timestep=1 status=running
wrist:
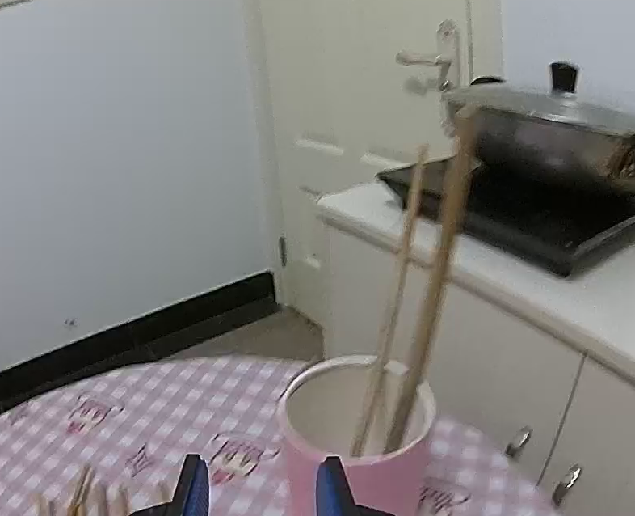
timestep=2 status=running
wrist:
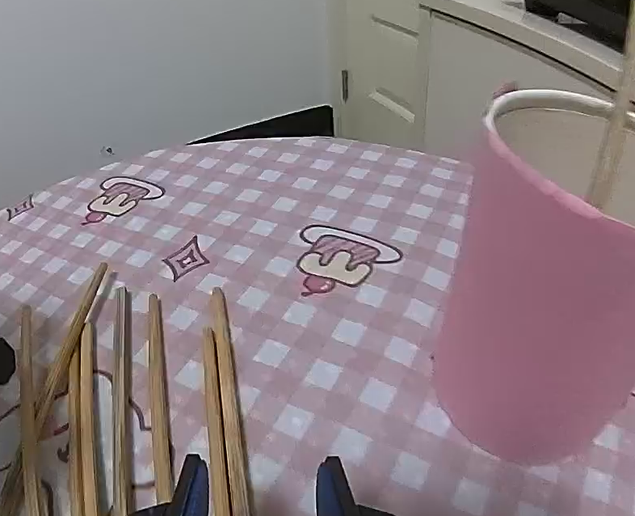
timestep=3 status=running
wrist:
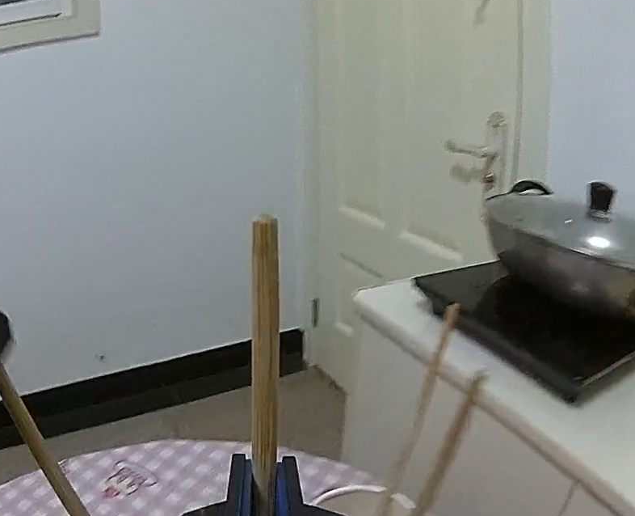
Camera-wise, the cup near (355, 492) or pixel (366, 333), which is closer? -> the cup near (355, 492)
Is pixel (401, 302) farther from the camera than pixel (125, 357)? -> no
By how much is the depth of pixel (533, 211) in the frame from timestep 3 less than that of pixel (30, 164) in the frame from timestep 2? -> 2.4 feet
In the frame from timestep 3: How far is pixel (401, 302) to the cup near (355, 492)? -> 1.3 feet
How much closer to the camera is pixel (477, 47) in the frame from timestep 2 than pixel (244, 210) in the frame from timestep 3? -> 4.3 feet
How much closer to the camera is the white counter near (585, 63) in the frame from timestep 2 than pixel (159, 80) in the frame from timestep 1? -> 3.8 feet
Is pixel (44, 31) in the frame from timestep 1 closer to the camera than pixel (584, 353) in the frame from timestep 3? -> no
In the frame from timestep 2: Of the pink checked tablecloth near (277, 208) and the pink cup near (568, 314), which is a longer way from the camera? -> the pink checked tablecloth
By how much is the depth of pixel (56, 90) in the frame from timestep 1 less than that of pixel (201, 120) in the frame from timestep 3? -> 0.8 feet
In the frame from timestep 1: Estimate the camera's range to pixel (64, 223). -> 4.8 feet
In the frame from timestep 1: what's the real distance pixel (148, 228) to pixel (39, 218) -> 1.2 feet
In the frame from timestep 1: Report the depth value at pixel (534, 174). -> 1.7 feet
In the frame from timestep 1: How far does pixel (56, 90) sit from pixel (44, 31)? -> 0.7 feet
